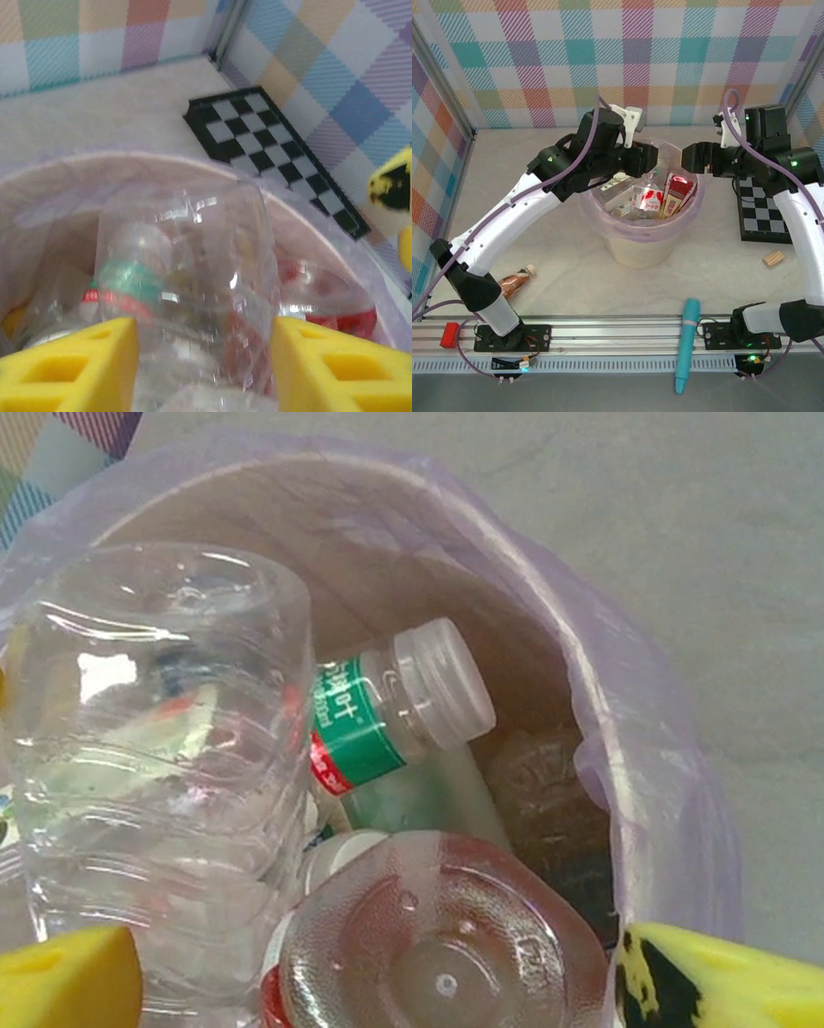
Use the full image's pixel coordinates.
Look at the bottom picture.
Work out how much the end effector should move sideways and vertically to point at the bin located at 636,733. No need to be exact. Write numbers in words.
two inches right and zero inches up
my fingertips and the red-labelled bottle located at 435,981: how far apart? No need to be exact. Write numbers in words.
two inches
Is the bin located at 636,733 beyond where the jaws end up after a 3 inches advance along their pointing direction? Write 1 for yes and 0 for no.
0
